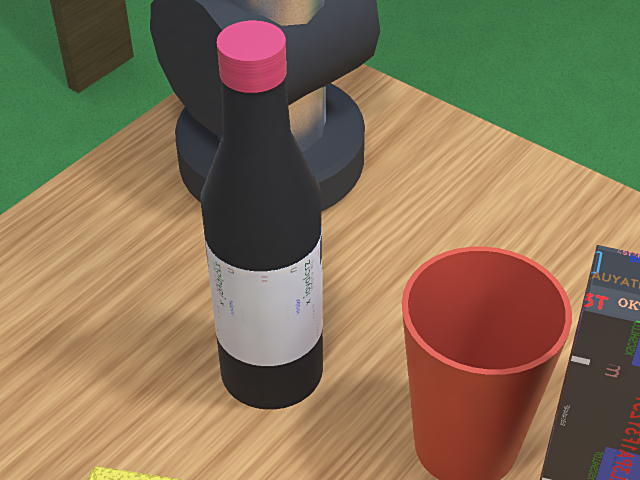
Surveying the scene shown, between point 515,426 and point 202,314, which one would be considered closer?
point 515,426

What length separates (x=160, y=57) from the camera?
706mm

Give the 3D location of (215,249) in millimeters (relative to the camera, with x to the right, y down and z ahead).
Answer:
(-52, 5, 550)

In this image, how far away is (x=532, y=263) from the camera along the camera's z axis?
54.9cm

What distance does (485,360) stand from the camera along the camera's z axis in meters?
0.60

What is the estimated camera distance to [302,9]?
647 millimetres

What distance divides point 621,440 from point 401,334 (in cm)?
20.5

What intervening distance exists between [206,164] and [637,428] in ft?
1.15

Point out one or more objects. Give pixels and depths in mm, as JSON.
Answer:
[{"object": "bottle", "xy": [263, 230], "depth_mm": 528}]

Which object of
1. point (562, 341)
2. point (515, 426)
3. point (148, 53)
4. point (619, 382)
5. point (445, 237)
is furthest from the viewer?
point (148, 53)

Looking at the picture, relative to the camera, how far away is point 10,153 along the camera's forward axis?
2.21 meters

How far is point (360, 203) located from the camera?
2.447ft

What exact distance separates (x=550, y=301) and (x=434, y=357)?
0.07 m

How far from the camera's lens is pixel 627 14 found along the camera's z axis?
252.6cm

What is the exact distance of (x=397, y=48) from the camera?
8.013ft

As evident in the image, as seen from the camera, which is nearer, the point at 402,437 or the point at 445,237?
the point at 402,437

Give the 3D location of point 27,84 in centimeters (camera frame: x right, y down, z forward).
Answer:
(-62.2, -33.1, 236.3)

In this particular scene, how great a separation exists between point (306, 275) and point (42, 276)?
219 millimetres
